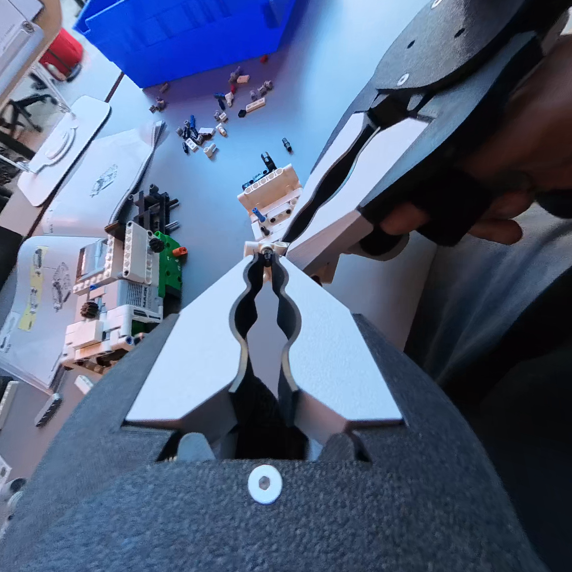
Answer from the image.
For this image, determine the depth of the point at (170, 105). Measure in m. 0.403 metres
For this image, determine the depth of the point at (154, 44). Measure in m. 0.370 metres
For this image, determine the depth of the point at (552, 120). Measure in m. 0.115 metres
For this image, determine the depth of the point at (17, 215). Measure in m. 0.490 metres
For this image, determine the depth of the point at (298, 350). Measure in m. 0.083 metres
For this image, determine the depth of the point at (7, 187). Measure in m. 2.483 metres
